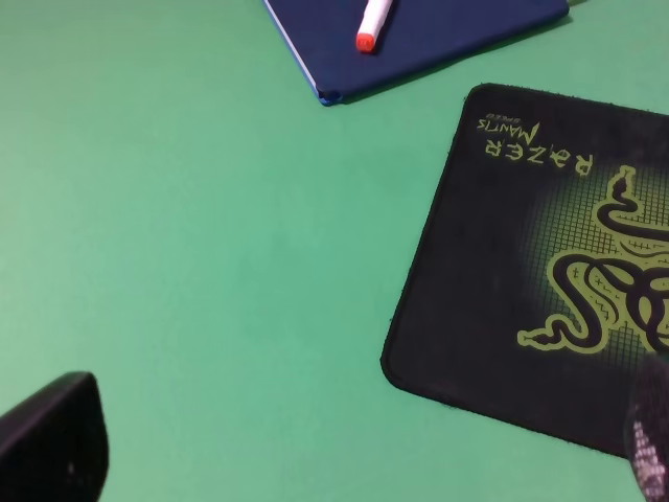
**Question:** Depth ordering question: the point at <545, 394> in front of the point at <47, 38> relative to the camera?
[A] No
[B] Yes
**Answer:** B

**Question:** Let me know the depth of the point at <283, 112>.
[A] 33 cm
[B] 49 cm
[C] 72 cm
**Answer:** B

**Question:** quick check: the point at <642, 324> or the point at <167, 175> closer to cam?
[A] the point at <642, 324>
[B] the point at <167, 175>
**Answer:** A

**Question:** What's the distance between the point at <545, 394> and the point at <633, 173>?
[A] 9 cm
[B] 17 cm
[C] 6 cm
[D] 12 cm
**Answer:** B

